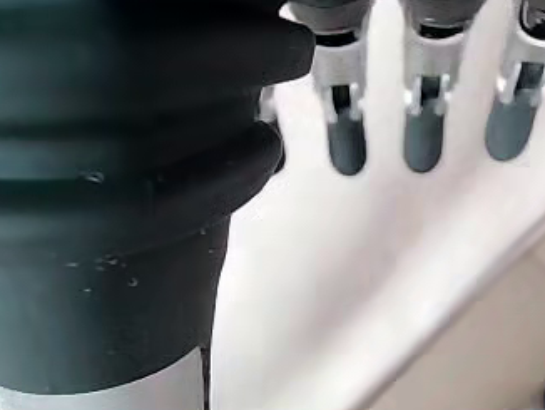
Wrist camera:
1. What's the 3D distance the spot at pixel (249, 94) to the spot at pixel (510, 67), in m? Just the number.
0.107
2. Is the spot at pixel (114, 318) nearer than 0.032 metres to the camera or not? (Y/N)
N
3. Estimate how far from the lens the spot at pixel (407, 258) is. Measure in m. Just the number.
0.352
